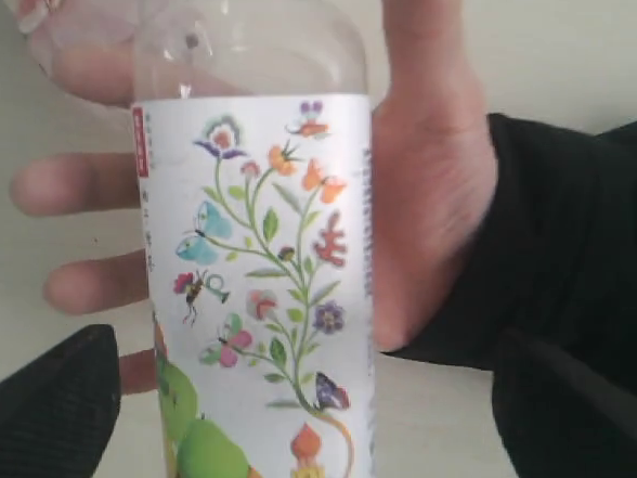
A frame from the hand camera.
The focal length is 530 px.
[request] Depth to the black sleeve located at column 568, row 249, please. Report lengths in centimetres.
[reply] 16.2 centimetres
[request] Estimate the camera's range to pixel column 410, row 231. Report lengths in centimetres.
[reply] 15.5 centimetres
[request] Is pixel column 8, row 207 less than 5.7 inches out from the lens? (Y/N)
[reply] N
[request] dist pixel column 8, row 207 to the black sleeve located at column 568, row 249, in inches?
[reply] 9.2 inches
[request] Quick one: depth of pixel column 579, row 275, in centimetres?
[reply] 16.4 centimetres
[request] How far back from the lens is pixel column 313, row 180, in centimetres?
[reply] 10.8 centimetres
